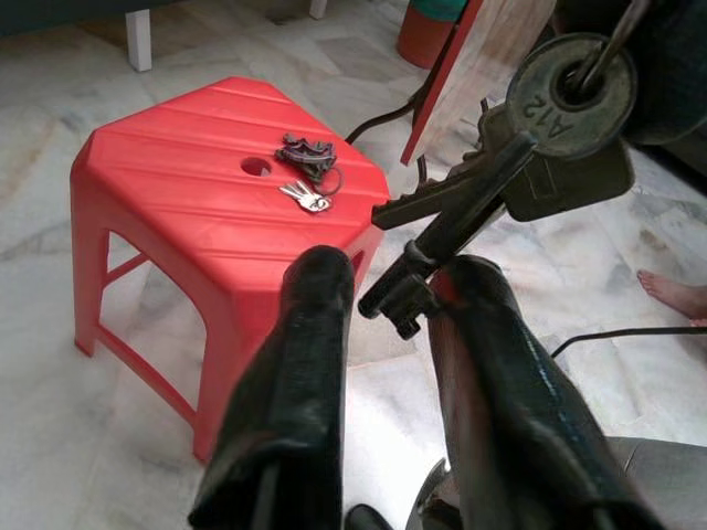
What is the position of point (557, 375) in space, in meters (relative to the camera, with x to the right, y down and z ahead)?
(0.029, 0.016, 0.065)

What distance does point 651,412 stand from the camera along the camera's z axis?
1089 mm

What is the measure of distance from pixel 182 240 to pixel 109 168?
11.2 centimetres

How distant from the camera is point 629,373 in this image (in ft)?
3.749

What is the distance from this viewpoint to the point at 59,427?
68.9 cm

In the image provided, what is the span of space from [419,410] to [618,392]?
55.7 centimetres

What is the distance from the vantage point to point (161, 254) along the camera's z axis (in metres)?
0.417

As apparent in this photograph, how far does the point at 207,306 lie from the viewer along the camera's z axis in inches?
16.44

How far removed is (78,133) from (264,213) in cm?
80.2

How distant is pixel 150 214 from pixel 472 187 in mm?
400

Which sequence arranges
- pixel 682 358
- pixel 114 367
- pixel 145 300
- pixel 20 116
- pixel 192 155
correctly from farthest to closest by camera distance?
pixel 682 358
pixel 20 116
pixel 145 300
pixel 114 367
pixel 192 155

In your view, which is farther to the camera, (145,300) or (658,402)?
(658,402)

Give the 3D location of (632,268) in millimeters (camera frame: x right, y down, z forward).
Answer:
(873, 4, 1410)

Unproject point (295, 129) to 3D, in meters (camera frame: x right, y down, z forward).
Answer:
(-0.077, -0.173, 0.560)

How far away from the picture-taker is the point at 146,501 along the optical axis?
66.9cm

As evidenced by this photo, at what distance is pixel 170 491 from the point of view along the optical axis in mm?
685

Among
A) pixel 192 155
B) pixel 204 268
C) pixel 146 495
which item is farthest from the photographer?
pixel 146 495

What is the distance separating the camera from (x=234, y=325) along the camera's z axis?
16.24 inches

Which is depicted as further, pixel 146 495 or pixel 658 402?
pixel 658 402

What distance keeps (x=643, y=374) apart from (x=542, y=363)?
133.4 centimetres

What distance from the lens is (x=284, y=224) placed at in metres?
0.462

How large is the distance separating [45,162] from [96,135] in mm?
626

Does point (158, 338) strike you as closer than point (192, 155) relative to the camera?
No
